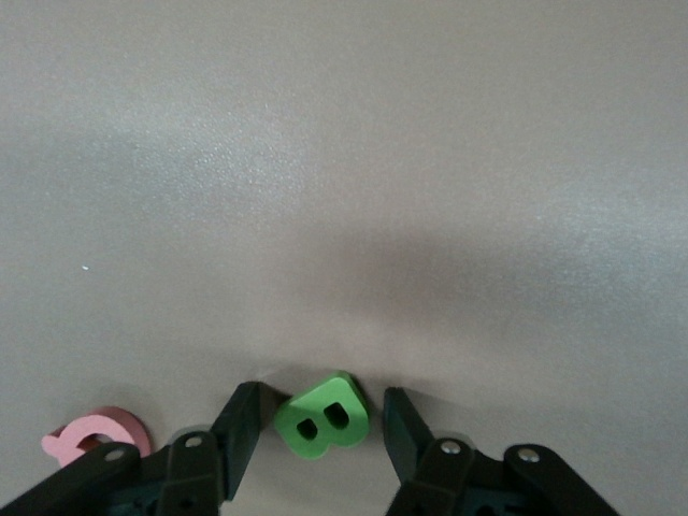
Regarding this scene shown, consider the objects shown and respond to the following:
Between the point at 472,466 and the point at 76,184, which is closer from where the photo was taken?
the point at 472,466

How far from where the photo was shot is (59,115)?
0.15 m

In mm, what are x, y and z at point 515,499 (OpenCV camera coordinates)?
(39, 55, 96)

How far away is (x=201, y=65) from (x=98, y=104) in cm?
4.1

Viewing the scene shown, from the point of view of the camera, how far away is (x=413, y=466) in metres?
0.10

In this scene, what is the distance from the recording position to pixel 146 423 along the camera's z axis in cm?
16.1

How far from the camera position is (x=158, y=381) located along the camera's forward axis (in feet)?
0.52

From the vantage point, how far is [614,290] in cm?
14.3

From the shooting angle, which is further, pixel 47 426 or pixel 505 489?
pixel 47 426

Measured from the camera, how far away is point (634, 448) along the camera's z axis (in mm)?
147

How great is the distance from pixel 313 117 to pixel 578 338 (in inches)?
4.74

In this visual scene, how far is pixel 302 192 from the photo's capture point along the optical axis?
0.15 meters

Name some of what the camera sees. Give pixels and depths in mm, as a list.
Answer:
- pink letter [97, 434]: 162 mm

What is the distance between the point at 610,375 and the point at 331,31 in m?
0.15

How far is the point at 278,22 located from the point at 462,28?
2.45 inches

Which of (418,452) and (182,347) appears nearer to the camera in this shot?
(418,452)

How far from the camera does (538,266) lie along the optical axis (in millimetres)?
144

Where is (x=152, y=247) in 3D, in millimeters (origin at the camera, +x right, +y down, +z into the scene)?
(-72, -5, 153)
